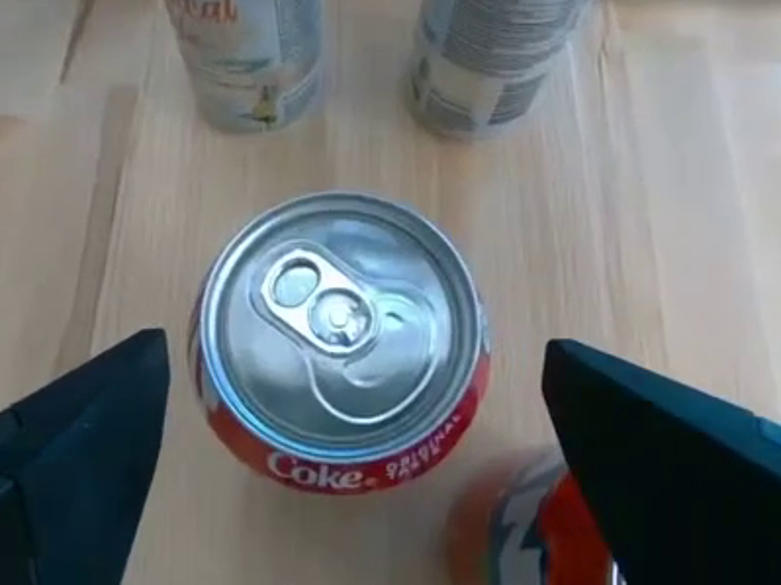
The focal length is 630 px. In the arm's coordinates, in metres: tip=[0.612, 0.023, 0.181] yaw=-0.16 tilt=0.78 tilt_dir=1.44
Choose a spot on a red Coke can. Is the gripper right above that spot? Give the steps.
Red Coke can: at (345, 341)
Where the gripper would land: (365, 374)
Error right in the picture ≈ -0.003 m
Error up in the picture ≈ 0.007 m
Picture right, in the arm's axes = (cos(yaw), sin(yaw)) = (cos(-0.16), sin(-0.16)) = (0.987, -0.159)
Picture up, in the arm's axes = (-sin(yaw), cos(yaw)) = (0.159, 0.987)
Move = error right · picture right + error up · picture up = -0.003 · (0.987, -0.159) + 0.007 · (0.159, 0.987) = (-0.002, 0.007) m
Goal = tip + move = (0.612, 0.023) + (-0.002, 0.007) = (0.610, 0.030) m
Distance to move = √((-0.002)² + 0.007²) = 0.007 m
Lined up (within 0.02 m)? 0.007 < 0.02, so yes
